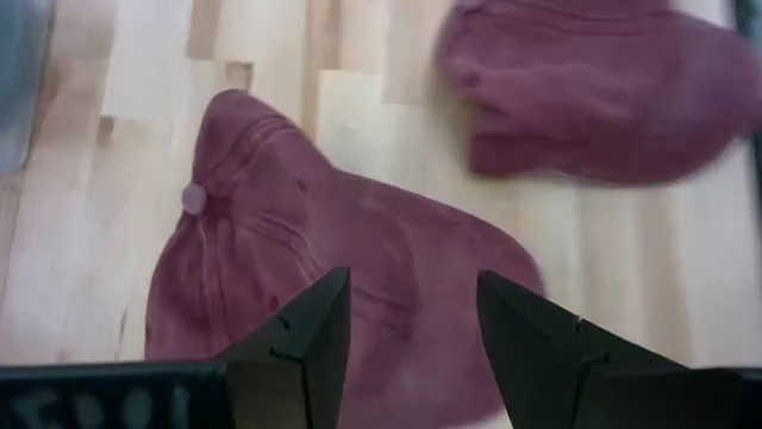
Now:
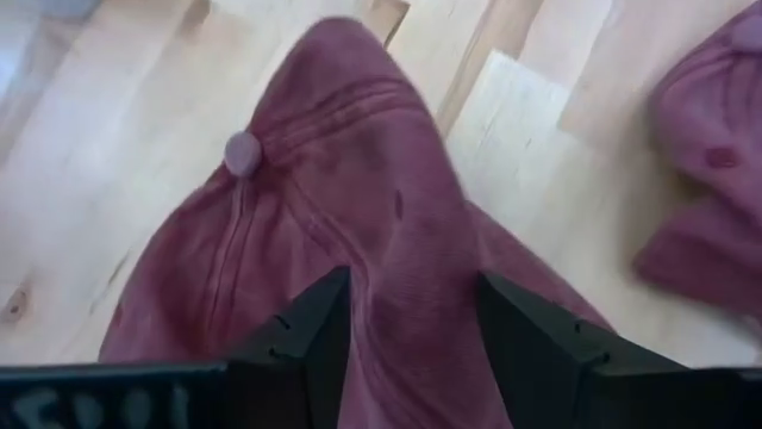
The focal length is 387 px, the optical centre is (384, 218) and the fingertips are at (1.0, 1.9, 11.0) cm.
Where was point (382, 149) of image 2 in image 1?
[278, 159]
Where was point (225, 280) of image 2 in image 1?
[213, 284]
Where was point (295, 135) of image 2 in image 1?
[224, 173]
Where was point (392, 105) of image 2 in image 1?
[272, 130]
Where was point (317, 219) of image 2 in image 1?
[258, 220]
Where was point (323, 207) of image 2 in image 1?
[258, 210]
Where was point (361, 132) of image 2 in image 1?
[261, 154]
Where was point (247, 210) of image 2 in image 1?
[210, 235]
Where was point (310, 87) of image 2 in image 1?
[221, 139]
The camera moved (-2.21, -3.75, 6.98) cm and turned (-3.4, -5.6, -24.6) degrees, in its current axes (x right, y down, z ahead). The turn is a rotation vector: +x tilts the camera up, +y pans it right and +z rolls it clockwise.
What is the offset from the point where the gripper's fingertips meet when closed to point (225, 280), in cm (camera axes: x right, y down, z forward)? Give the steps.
Same point in image 1: (213, 284)
Lens distortion: small
With the camera's turn undone = (213, 284) rotated by (3.4, 5.6, 24.6) degrees = (249, 193)
Disparity in y = 193 - 280 = -87 px
Pixels from centre = 193 - 218 = -25 px
Depth = (focal length · move down - pixels from centre · move ahead) / disparity = (387 · (-3.75) - (-25) · 6.98) / (-87) = (-1451.25 - (-174.5)) / (-87) = -1276.75 / (-87) = 14.7 cm
Right of the camera = (x - centre x) · depth / focal length = (225 - 384) · 14.7 / 387 = -6.0 cm
Down from the camera = (y - centre y) · depth / focal length = (280 - 218) · 14.7 / 387 = 2.4 cm
From the fingertips = (right, down, depth) - fingertips = (-6.0, 2.4, 14.7) - (1.0, 1.9, 11.0) = (-7.0, 0.5, 3.7) cm
If I closed now, would that point be between the fingertips? no
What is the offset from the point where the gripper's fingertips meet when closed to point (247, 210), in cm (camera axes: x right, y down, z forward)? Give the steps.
Same point in image 1: (210, 235)
Lens distortion: small
With the camera's turn undone = (210, 235) rotated by (3.4, 5.6, 24.6) degrees = (265, 149)
Disparity in y = 149 - 210 = -61 px
Pixels from centre = 149 - 218 = -69 px
Depth = (focal length · move down - pixels from centre · move ahead) / disparity = (387 · (-3.75) - (-69) · 6.98) / (-61) = (-1451.25 - (-481.62)) / (-61) = -969.63 / (-61) = 15.9 cm
Right of the camera = (x - centre x) · depth / focal length = (247 - 384) · 15.9 / 387 = -5.6 cm
Down from the camera = (y - centre y) · depth / focal length = (210 - 218) · 15.9 / 387 = -0.3 cm
From the fingertips = (right, down, depth) - fingertips = (-5.6, -0.3, 15.9) - (1.0, 1.9, 11.0) = (-6.6, -2.2, 4.9) cm
If I closed now, would that point be between the fingertips? no
